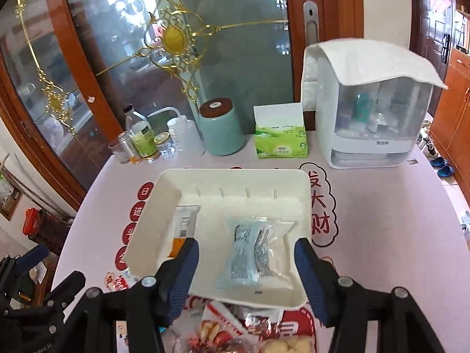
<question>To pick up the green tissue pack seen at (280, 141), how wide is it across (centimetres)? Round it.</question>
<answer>13cm</answer>
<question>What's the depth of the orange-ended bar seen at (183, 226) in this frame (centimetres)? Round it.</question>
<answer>41cm</answer>
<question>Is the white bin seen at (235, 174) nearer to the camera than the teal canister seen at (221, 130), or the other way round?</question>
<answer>The white bin</answer>
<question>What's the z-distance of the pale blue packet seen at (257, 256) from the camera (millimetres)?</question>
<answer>323mm</answer>
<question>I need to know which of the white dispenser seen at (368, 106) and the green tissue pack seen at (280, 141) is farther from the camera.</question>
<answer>The green tissue pack</answer>
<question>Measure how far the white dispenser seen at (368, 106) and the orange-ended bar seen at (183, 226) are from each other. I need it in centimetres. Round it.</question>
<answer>46cm</answer>
